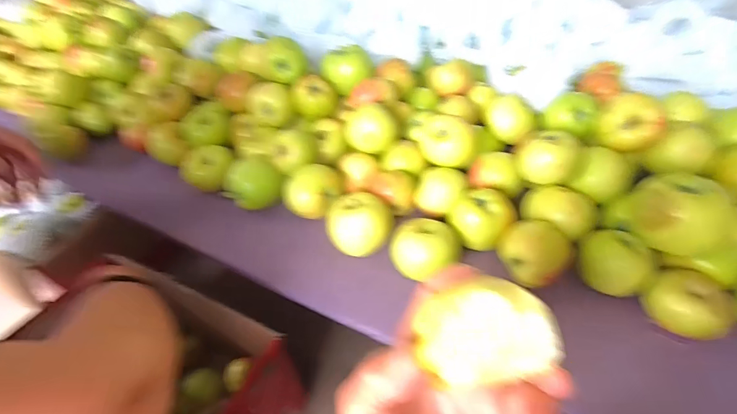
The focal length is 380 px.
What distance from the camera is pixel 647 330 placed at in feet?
1.174

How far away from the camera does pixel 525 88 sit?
1.936 feet

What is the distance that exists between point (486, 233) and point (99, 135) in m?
0.613

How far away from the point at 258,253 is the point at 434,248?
0.217 meters

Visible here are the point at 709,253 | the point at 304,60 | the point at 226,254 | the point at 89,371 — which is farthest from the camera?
the point at 304,60

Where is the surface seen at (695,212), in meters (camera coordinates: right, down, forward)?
(0.278, 0.005, 0.325)

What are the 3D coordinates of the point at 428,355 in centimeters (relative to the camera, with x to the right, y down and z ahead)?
(2.4, 6.0, 15.4)

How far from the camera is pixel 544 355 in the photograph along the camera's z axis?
0.164 metres

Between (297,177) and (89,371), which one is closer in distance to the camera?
(89,371)

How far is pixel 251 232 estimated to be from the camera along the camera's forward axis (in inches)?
19.88

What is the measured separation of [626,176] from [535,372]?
34.0 centimetres

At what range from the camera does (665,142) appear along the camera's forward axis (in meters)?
0.428

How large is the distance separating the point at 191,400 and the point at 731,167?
32.47 inches

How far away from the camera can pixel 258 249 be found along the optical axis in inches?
18.68

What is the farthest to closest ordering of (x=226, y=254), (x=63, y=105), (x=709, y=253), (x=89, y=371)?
1. (x=63, y=105)
2. (x=226, y=254)
3. (x=709, y=253)
4. (x=89, y=371)

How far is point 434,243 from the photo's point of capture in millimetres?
383

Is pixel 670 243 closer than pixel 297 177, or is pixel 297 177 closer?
pixel 670 243

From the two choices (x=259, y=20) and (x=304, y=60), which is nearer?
(x=304, y=60)

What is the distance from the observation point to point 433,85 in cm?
57.4

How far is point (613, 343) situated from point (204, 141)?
54.0 centimetres

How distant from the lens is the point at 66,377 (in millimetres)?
209

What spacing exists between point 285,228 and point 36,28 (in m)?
0.720

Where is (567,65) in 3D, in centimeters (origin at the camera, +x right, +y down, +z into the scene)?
(30.5, -21.6, 58.7)
